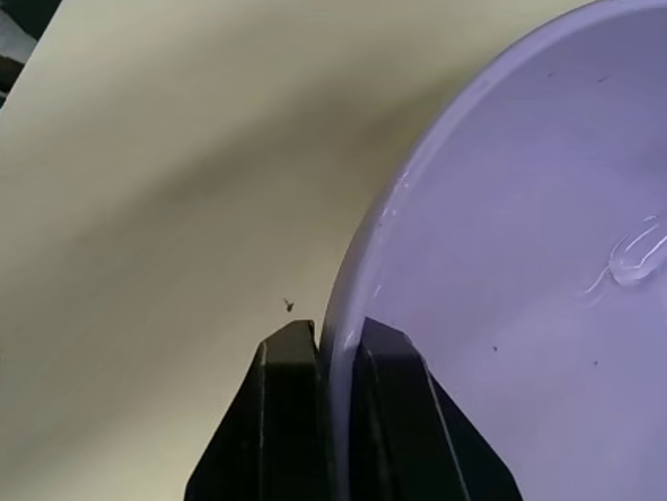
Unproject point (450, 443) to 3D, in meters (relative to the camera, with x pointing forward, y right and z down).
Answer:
(0.067, 0.013, 0.021)

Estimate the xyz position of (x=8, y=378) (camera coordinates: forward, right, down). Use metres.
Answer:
(0.206, -0.113, 0.044)

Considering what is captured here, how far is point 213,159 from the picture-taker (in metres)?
0.253

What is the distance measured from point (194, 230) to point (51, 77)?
0.083 meters

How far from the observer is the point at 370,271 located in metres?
0.079

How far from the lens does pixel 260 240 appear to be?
0.249 m

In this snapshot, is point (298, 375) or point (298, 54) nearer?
point (298, 375)

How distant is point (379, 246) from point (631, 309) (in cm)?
9.0

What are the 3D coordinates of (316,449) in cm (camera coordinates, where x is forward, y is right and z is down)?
(6.5, -0.2, 2.1)

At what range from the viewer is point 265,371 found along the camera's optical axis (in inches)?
2.91

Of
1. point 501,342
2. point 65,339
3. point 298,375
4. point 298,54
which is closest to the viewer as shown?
point 298,375

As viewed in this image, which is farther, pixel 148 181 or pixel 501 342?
pixel 148 181

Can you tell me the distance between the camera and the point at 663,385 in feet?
0.476

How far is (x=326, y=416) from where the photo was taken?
7.4 cm

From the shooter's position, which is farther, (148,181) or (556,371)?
(148,181)

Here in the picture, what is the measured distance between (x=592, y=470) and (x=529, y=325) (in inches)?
1.40

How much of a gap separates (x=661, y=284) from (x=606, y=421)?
0.112 feet

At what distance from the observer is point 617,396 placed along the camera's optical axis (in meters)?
0.141

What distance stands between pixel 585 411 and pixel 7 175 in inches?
8.20

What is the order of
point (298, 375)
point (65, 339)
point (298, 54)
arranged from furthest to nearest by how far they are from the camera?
point (298, 54)
point (65, 339)
point (298, 375)

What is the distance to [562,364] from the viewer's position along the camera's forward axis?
13.7 cm

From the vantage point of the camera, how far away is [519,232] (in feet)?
0.420

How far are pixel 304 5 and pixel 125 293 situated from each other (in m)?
0.154
